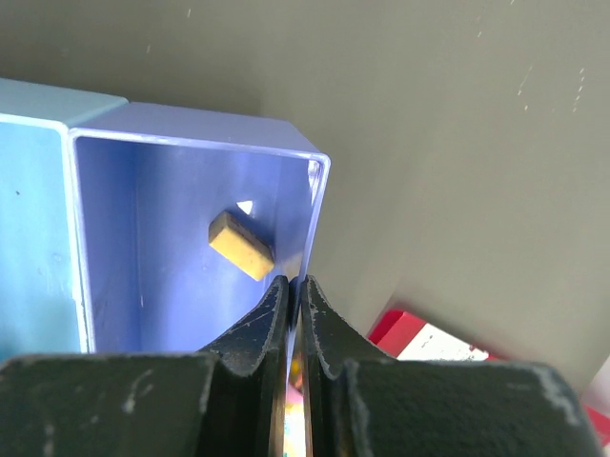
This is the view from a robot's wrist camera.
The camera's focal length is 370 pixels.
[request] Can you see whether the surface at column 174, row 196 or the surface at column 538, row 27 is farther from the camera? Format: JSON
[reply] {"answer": "surface at column 538, row 27"}
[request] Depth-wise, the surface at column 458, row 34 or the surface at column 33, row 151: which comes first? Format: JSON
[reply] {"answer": "surface at column 33, row 151"}
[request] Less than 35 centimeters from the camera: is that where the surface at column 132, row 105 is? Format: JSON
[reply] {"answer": true}
